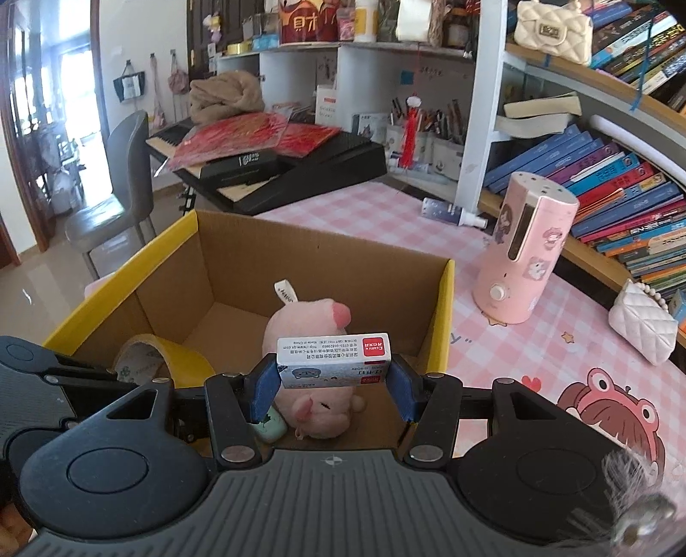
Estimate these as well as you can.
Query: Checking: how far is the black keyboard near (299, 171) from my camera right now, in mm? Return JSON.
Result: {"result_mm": 568}
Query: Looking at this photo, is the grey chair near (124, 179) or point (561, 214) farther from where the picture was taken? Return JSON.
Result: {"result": "grey chair near (124, 179)"}
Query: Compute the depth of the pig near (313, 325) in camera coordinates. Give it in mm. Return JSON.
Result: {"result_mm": 226}
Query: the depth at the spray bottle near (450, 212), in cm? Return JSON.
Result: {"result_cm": 49.1}
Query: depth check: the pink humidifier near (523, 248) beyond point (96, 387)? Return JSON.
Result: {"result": true}
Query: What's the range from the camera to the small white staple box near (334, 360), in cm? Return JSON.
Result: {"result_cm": 12.9}
